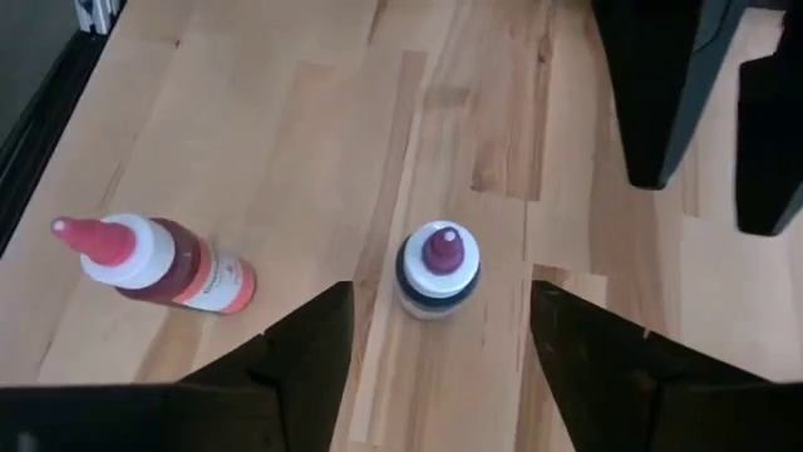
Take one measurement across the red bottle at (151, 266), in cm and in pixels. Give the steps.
Actual span ~ 3.3 cm
Edges: (146, 300), (160, 219)
Span in pixels = sqrt((160 - 146)**2 + (300 - 219)**2) = 82 px
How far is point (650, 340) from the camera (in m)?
0.071
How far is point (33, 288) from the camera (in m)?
0.238
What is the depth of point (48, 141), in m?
0.267
